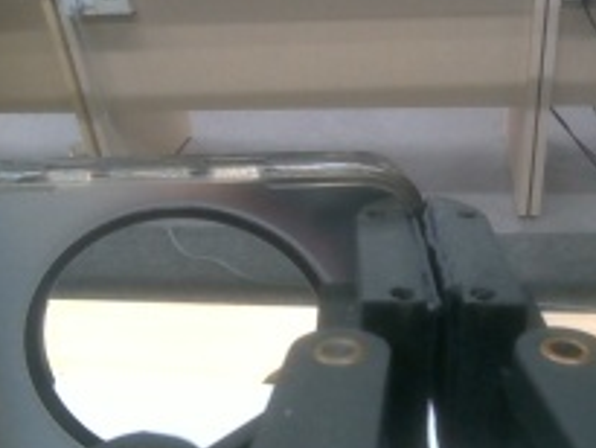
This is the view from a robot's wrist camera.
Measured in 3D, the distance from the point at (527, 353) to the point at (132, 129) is 189.2 centimeters.
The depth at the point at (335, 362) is 6.9 centimeters.
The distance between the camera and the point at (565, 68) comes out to 143.4 centimeters.
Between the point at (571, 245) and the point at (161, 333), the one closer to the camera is the point at (161, 333).
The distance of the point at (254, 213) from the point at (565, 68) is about 149.5 centimeters.
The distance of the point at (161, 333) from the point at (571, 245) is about 133.5 centimeters.
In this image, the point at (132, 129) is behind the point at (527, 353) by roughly 180.3 centimeters.
